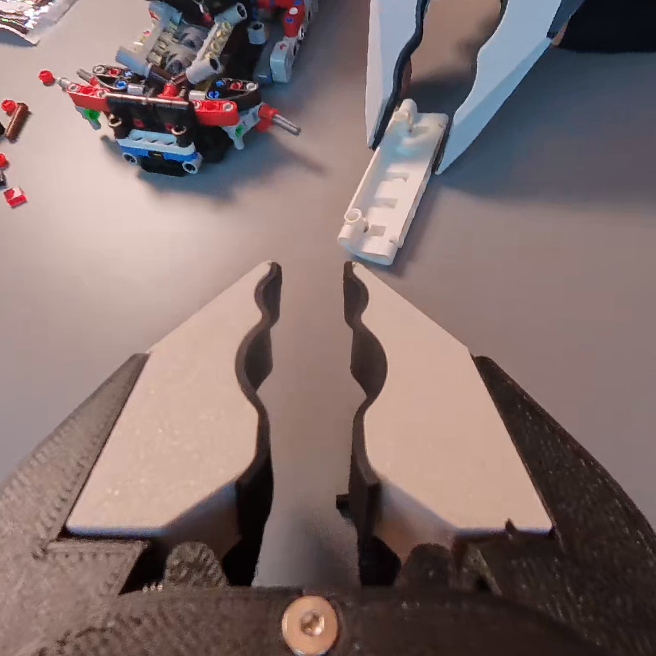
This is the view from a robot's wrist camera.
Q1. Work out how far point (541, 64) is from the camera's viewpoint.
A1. approx. 0.248 meters

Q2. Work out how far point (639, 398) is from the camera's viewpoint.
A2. approx. 0.171 meters

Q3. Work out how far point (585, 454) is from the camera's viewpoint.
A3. approx. 0.077 meters

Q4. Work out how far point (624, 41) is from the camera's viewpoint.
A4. approx. 0.243 meters

